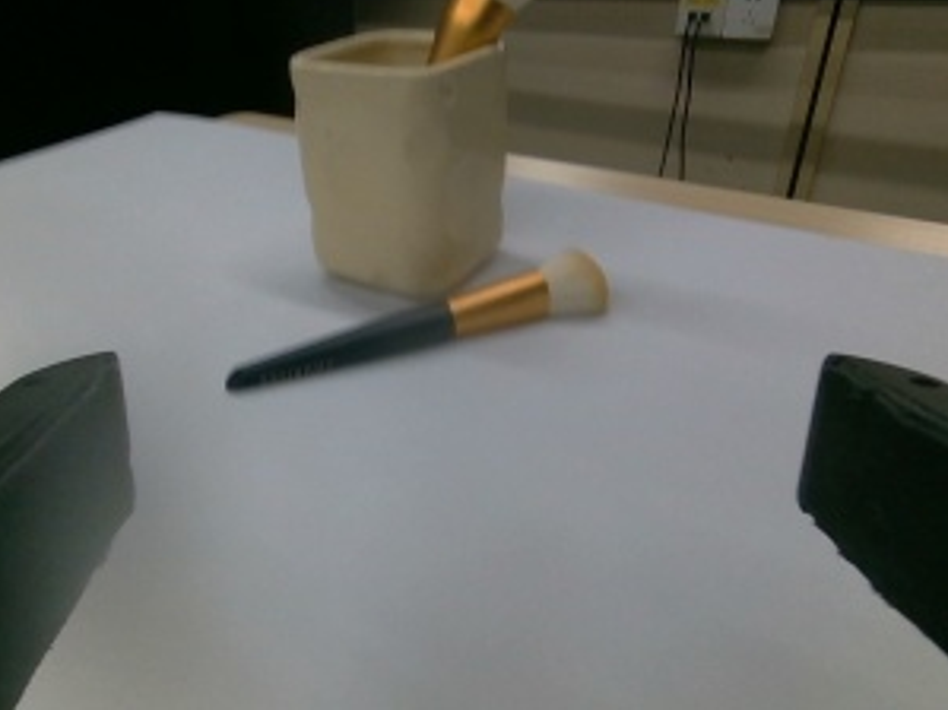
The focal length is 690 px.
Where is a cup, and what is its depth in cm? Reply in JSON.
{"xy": [401, 118], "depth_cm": 28.2}
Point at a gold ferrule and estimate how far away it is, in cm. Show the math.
Pixel: (474, 20)
Opposite edges: (441, 19), (494, 41)
Apparent size = √((494 - 441)² + (41 - 19)²) = 57 px
Physical size ≈ 2.5 cm
Distance from the camera = focal length · physical size / apparent size = 690 · 2.5 / 57 = 30.3 cm
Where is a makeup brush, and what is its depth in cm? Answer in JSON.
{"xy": [559, 290], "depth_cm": 30.5}
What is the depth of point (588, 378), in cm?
27.5
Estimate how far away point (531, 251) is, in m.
0.373
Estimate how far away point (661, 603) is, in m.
0.186
